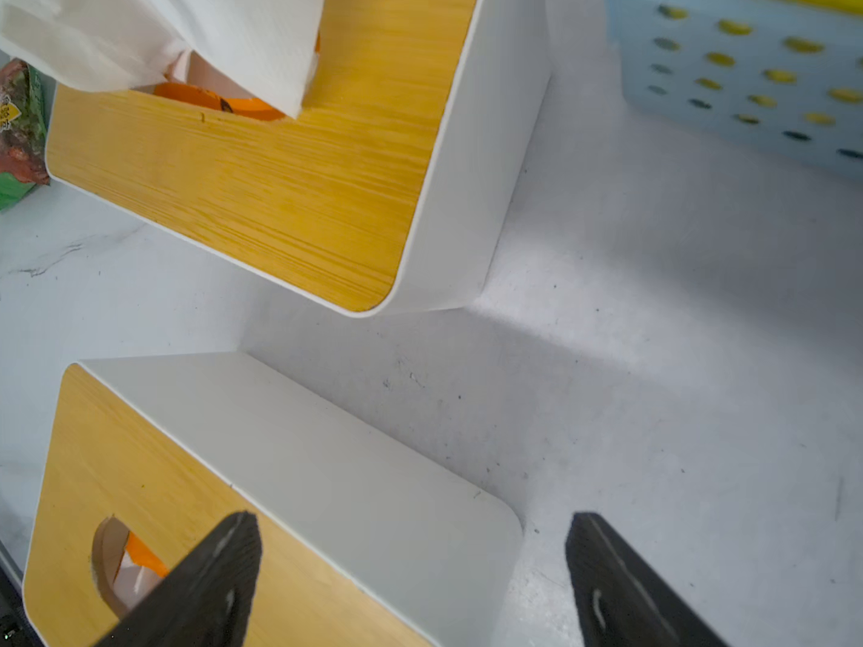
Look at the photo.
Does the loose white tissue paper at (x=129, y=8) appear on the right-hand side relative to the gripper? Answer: No
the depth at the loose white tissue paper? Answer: It's 13.3 centimetres away.
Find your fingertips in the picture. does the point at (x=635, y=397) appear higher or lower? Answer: In the picture, the point at (x=635, y=397) appears higher than the fingertips.
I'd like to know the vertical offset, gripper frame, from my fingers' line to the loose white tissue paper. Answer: Jog 10.9 centimetres up.
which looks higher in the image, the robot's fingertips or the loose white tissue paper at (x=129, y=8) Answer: The loose white tissue paper at (x=129, y=8) is higher in the image.
